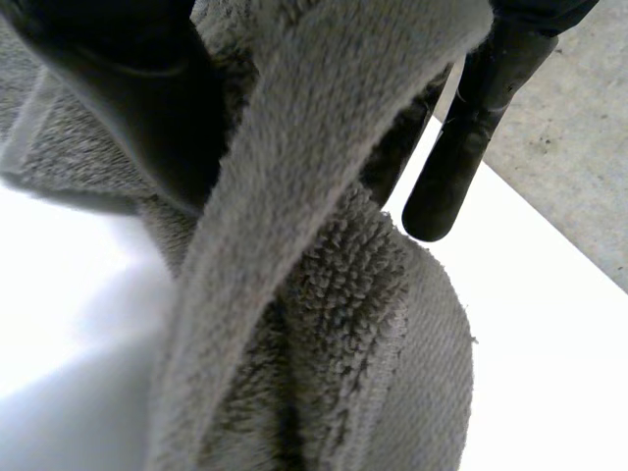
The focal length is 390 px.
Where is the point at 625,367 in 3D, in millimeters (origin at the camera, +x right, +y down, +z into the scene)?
(344, 148, 419)

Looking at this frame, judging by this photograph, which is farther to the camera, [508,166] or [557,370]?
[508,166]

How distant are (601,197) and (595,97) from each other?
0.13m

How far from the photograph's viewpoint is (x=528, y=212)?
538 millimetres

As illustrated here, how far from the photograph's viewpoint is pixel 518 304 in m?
0.41

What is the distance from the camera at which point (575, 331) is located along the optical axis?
16.53 inches

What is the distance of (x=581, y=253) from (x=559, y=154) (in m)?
0.14

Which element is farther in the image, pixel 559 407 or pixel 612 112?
pixel 612 112

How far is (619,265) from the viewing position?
517 mm

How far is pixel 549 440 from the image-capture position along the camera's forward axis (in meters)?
0.32

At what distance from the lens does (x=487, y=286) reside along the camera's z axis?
0.40 m

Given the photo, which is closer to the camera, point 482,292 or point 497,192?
point 482,292

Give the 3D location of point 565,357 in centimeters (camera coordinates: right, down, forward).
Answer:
(26.0, 12.8, 39.0)

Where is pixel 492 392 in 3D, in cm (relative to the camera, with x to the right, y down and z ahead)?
(15.6, 13.8, 33.1)

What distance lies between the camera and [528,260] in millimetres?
461

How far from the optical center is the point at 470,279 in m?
0.40

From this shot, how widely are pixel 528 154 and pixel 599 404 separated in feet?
1.12

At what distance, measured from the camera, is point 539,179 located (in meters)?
0.56

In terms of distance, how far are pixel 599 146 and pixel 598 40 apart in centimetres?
13.3

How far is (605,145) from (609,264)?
16.1 centimetres

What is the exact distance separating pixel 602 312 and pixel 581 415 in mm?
169

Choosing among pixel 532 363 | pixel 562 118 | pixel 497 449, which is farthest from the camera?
pixel 562 118

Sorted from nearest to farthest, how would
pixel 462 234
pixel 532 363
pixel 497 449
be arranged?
pixel 497 449 → pixel 532 363 → pixel 462 234
